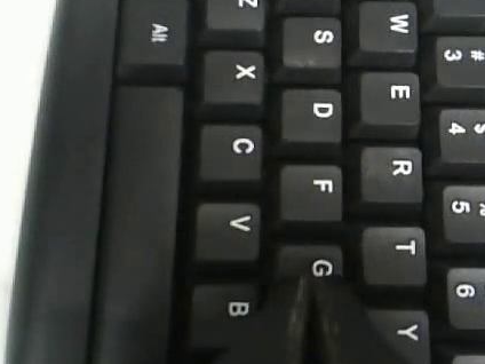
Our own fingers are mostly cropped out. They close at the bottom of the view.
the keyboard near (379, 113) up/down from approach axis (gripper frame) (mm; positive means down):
-44
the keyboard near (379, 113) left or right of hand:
right
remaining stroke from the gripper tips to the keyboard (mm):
30
